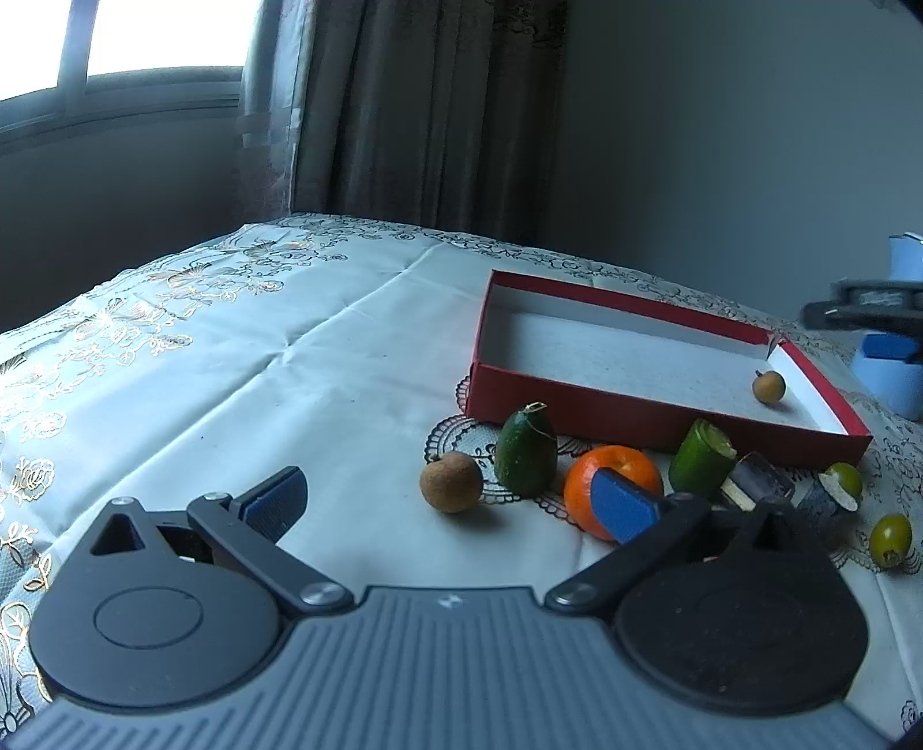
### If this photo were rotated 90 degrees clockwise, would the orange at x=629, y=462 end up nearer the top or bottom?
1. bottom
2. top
1. bottom

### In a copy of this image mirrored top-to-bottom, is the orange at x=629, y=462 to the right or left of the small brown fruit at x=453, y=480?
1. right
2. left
1. right

